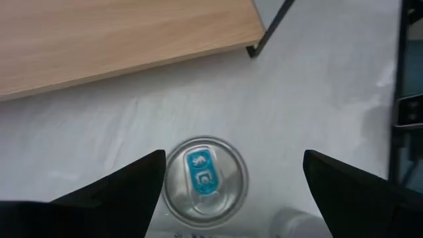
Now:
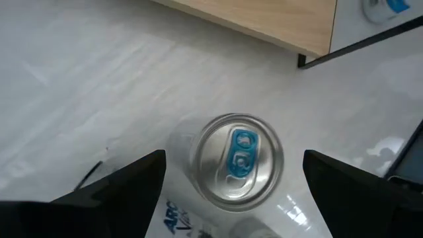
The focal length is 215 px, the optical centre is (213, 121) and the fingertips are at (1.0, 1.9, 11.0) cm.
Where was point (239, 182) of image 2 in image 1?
[213, 196]
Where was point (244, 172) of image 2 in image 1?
[212, 187]
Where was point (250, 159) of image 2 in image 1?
[212, 172]
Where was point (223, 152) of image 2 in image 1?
[186, 181]
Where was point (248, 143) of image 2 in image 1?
[203, 161]
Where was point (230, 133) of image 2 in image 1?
[184, 161]
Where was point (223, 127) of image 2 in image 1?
[177, 159]
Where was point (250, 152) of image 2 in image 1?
[209, 166]
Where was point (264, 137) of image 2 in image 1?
[216, 147]
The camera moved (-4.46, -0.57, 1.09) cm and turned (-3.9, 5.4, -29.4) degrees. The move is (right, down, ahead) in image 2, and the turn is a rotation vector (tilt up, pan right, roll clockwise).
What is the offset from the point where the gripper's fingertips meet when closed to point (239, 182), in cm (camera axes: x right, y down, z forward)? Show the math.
Same point in image 1: (213, 196)
Lens distortion: small
Without the rotation = (213, 196) rotated by (3.9, -5.4, 29.4) degrees = (161, 167)
Shift in x = 161 − 239 = -78 px
Pixels from centre = 161 − 213 = -52 px
Depth = (focal length × move right − pixels from centre × move ahead) / shift = (215 × (-4.46) − (-52) × 1.09) / (-78) = (-958.9 − (-56.68)) / (-78) = -902.22 / (-78) = 11.6 cm
Right of the camera = (x − centre x) × depth / focal length = (239 − 213) × 11.6 / 215 = 1.4 cm
Down from the camera = (y − centre y) × depth / focal length = (182 − 121) × 11.6 / 215 = 3.3 cm
Offset = (right, down, depth) − fingertips = (1.4, 3.3, 11.6) − (1.0, 1.9, 11.0) = (0.4, 1.4, 0.6) cm
Is that point where the fingertips would close? maybe
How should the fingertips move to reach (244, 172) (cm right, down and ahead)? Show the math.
Same point in image 1: (212, 187)
Lens distortion: small
Without the rotation = (212, 187) rotated by (3.9, -5.4, 29.4) degrees = (164, 159)
Shift in x = 164 − 244 = -80 px
Pixels from centre = 164 − 213 = -49 px
Depth = (focal length × move right − pixels from centre × move ahead) / shift = (215 × (-4.46) − (-49) × 1.09) / (-80) = (-958.9 − (-53.41)) / (-80) = -905.49 / (-80) = 11.3 cm
Right of the camera = (x − centre x) × depth / focal length = (244 − 213) × 11.3 / 215 = 1.6 cm
Down from the camera = (y − centre y) × depth / focal length = (172 − 121) × 11.3 / 215 = 2.7 cm
Offset = (right, down, depth) − fingertips = (1.6, 2.7, 11.3) − (1.0, 1.9, 11.0) = (0.6, 0.8, 0.3) cm
Is that point where the fingertips would close? yes
